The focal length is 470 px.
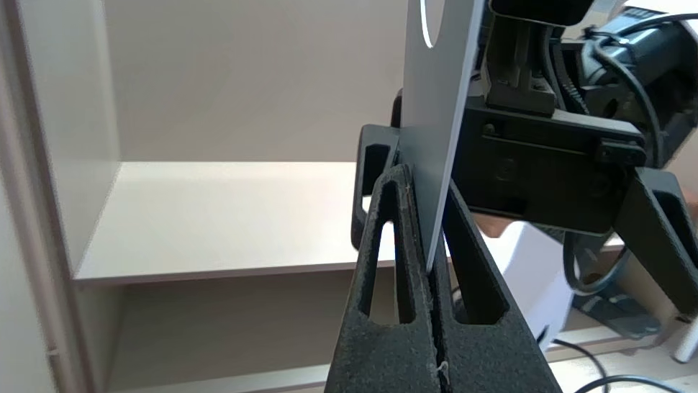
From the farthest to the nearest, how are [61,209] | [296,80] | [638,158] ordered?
1. [296,80]
2. [61,209]
3. [638,158]

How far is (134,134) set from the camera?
3.792ft

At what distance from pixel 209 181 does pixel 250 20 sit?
1.274 feet

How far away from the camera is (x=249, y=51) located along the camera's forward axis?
112.6 centimetres

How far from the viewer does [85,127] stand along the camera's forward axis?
876 millimetres

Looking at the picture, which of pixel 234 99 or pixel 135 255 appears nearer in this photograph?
pixel 135 255

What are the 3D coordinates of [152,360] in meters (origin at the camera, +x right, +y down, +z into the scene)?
(-0.441, 0.371, 1.069)

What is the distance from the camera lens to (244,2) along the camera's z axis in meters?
1.074

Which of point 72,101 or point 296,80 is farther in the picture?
point 296,80

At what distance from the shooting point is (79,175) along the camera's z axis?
2.710ft

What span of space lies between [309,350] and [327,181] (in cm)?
42.6

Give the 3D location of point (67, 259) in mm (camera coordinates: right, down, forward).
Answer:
(-447, 100, 760)

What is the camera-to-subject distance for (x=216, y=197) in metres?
1.085

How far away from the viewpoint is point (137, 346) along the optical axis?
109.8 centimetres

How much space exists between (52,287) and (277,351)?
55.2 centimetres

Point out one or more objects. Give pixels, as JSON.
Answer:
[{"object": "sign", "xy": [445, 81]}]

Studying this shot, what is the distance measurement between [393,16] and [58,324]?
3.151 ft

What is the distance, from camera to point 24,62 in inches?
24.77
